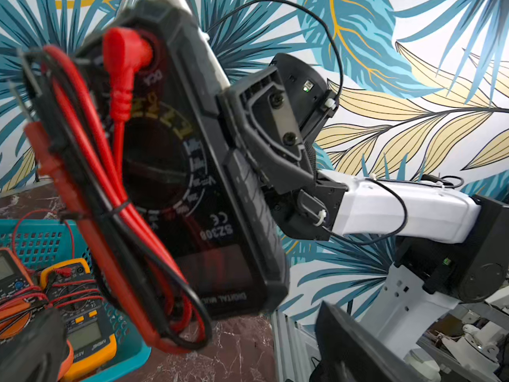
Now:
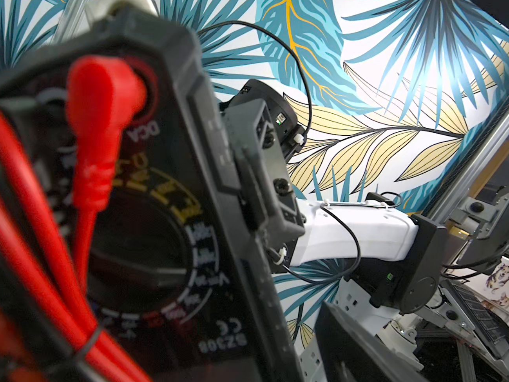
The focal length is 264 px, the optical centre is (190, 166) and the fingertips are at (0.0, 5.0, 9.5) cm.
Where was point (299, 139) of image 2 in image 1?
[330, 103]
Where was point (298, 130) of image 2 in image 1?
[329, 95]
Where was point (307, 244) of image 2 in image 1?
[349, 213]
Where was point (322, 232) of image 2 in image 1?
[366, 203]
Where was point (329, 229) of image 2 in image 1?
[374, 201]
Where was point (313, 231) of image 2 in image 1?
[356, 201]
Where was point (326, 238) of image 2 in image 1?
[370, 209]
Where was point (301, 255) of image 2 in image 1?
[344, 224]
